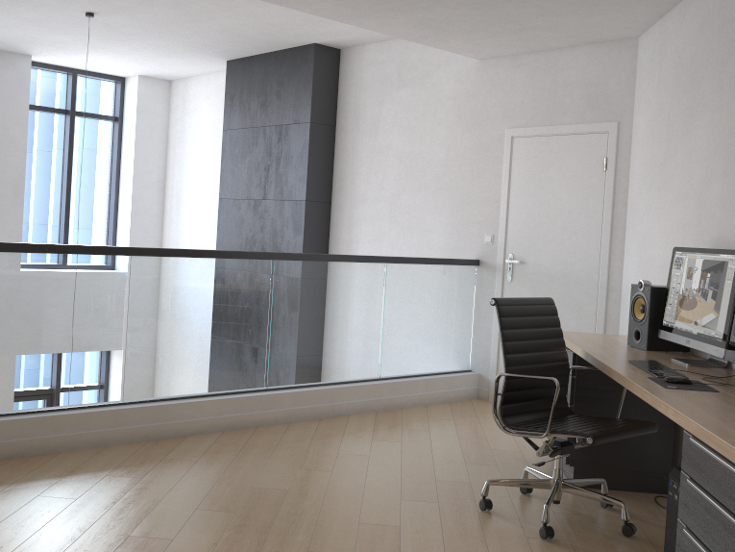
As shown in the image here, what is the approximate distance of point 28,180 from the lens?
9.86m

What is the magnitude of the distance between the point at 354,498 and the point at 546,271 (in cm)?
288

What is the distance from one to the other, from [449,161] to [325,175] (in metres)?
1.49

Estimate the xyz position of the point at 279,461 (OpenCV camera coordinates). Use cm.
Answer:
(-48, 100, 463)

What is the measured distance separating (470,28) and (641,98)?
1.23 m

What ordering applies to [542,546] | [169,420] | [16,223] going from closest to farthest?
[542,546] < [169,420] < [16,223]

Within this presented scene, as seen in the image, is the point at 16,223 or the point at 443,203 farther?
the point at 16,223

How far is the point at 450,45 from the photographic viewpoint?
20.9ft

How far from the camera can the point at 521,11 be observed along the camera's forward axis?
5.30 meters

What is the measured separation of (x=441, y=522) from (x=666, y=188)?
245 centimetres

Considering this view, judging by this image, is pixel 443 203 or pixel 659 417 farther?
pixel 443 203

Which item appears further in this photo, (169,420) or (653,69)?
(653,69)

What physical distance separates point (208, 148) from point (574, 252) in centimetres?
513

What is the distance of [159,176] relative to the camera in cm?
1049

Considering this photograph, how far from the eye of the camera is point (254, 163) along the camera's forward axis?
8591 millimetres

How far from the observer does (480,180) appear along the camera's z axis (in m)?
6.83

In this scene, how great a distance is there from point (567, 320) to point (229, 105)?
4.52m

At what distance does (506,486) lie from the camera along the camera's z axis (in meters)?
4.03

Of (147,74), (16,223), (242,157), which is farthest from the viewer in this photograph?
(147,74)

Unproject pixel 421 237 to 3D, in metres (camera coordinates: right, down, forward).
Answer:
(0.46, -0.33, 7.30)

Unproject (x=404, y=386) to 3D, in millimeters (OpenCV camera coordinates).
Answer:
(272, 802, 6259)

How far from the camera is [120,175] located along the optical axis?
10488mm

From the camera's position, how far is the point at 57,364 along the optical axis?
4.56 meters
